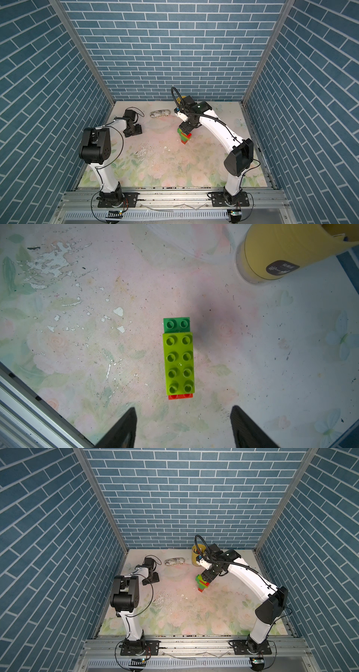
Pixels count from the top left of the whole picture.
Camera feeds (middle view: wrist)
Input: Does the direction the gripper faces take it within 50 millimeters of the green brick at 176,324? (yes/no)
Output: yes
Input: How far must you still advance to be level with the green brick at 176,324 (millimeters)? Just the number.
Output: 82
